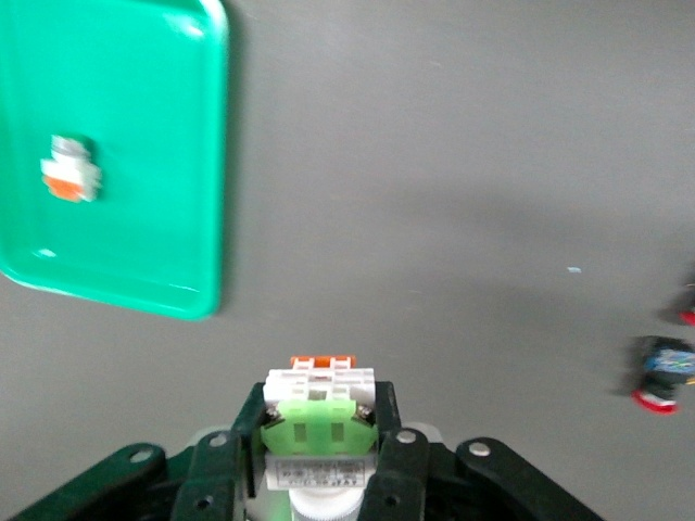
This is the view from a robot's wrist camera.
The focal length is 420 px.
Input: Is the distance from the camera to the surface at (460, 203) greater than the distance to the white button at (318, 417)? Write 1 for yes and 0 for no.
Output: 1
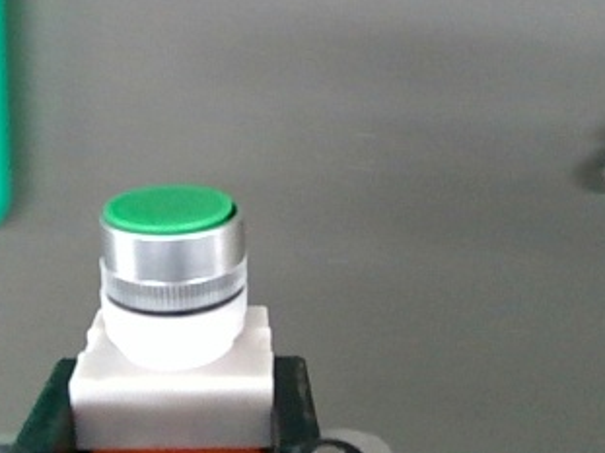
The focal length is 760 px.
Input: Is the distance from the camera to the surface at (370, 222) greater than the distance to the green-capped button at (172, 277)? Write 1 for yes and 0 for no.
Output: 1
